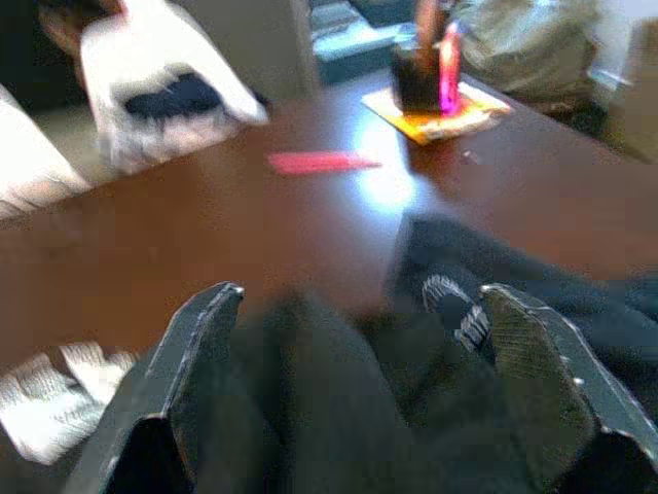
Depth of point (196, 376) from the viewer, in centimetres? 7.7
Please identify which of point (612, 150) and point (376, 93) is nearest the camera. point (612, 150)
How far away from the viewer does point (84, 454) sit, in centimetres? 6.1
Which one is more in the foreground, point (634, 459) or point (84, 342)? point (634, 459)
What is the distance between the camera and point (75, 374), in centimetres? 28.4
